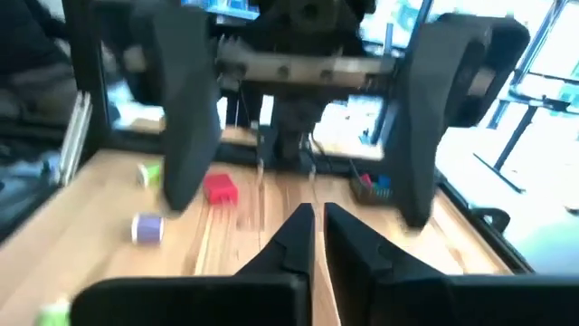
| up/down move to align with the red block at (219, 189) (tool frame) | down 0.155 metres |
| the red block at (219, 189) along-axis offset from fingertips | 0.338 metres |
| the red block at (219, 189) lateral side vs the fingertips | left |
